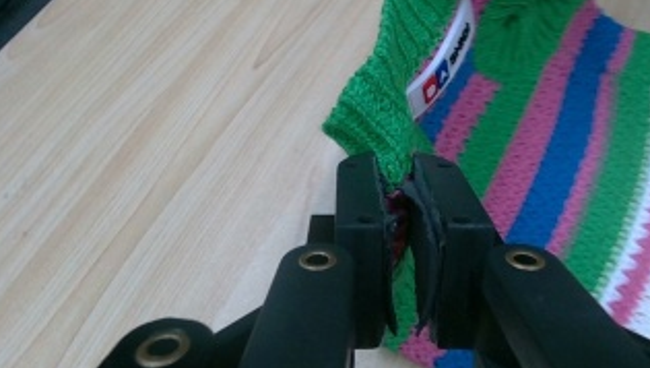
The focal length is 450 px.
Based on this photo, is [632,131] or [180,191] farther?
[180,191]

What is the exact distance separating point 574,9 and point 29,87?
0.301m

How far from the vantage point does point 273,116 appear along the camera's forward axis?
22.2 cm

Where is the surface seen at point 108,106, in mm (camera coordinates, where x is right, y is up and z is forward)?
(-118, 42, 257)

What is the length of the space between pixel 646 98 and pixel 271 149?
160 millimetres

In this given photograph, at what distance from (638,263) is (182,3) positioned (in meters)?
0.278

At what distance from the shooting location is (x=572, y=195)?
15.7 cm

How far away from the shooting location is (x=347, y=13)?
0.806ft

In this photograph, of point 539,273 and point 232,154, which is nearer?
point 539,273

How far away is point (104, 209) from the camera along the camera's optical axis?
8.71 inches

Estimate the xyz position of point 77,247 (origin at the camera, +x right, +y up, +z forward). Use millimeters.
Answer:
(-114, -29, 214)

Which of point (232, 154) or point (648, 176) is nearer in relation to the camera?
point (648, 176)

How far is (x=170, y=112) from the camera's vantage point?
0.242 metres

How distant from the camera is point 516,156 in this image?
173 millimetres

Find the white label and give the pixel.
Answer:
(444,60)

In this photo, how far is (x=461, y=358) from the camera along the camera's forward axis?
0.143 m

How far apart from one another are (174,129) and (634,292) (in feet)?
0.696

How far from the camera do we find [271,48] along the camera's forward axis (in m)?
0.246
